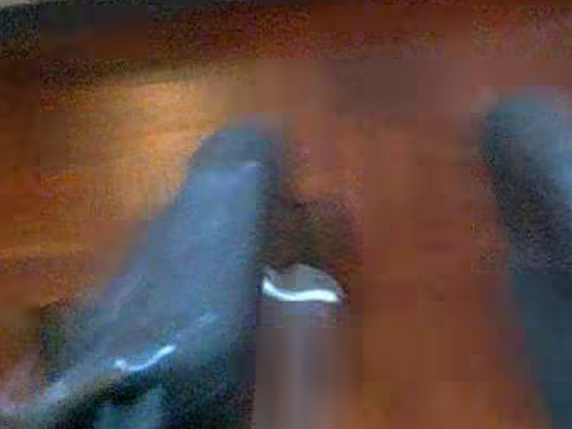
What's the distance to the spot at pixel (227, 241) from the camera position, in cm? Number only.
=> 6.9
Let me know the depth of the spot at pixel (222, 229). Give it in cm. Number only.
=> 7.0
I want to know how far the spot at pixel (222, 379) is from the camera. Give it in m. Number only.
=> 0.062
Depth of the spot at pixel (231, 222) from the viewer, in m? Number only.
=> 0.071
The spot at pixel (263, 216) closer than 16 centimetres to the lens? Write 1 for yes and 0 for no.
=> 1
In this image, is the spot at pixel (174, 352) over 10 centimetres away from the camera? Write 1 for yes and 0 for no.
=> 0
